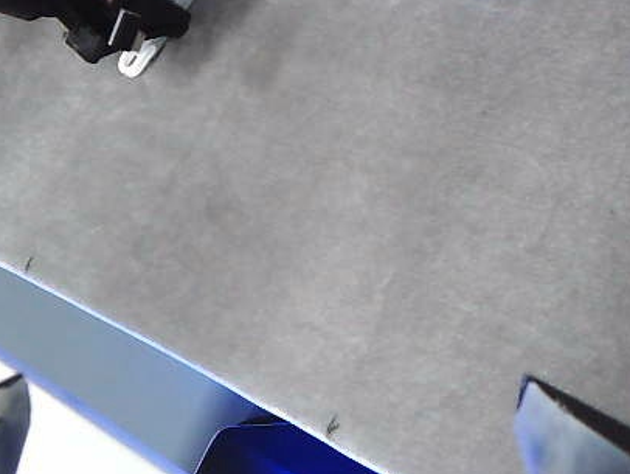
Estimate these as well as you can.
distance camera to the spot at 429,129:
34.3 cm
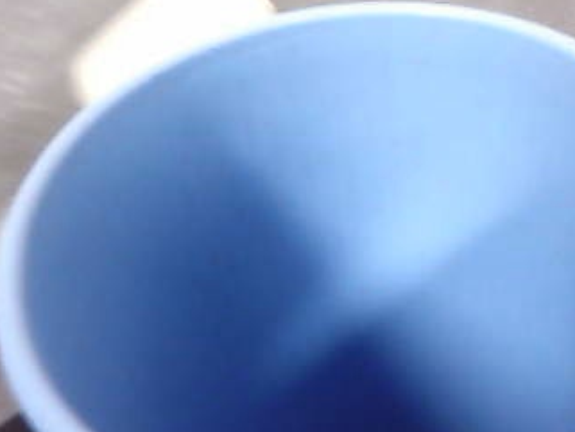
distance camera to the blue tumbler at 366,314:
14.4 cm
